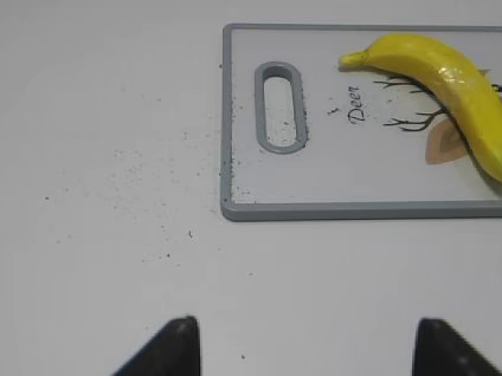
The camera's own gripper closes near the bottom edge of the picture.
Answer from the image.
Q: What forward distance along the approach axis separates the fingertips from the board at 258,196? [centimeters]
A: 29.6cm
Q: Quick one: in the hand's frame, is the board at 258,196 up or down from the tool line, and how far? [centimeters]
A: down: 6.7cm
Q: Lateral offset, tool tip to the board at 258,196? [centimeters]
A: left: 3.1cm
